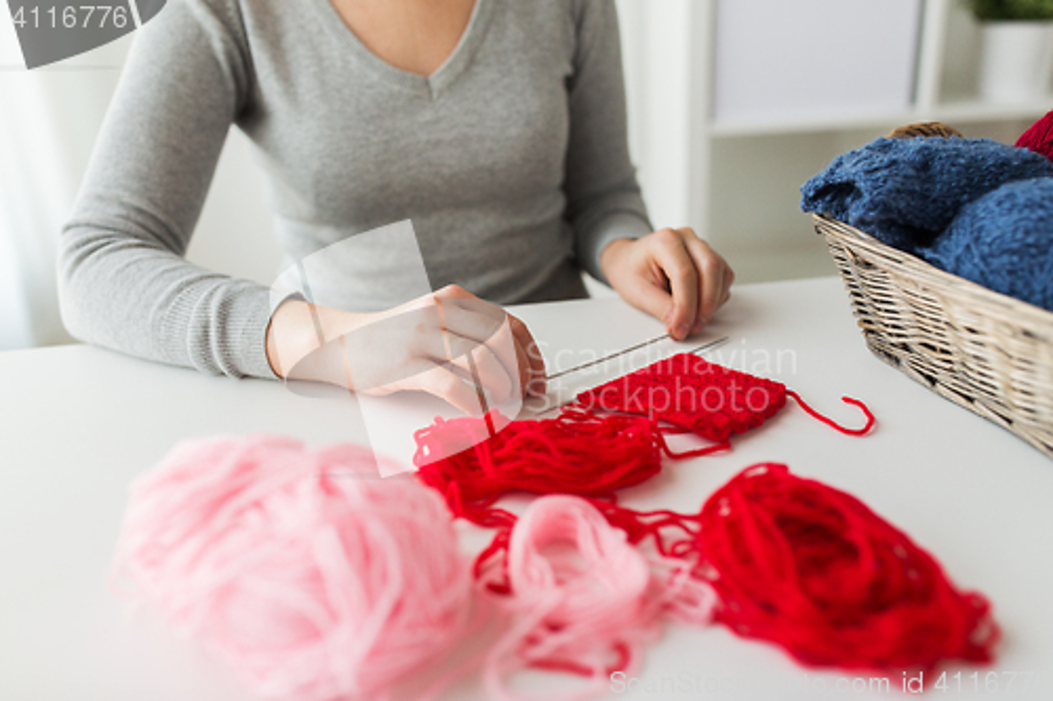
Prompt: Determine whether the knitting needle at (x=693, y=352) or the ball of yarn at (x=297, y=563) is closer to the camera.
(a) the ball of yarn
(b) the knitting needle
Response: a

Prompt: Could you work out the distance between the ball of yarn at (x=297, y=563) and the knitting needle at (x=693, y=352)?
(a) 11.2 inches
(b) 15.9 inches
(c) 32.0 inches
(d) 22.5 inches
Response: b

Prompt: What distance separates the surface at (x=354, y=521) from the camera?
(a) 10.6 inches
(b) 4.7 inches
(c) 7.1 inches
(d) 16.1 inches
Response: d

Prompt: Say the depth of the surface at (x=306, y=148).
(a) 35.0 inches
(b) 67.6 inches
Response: a

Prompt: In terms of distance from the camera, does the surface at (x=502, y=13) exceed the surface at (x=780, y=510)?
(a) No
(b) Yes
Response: b

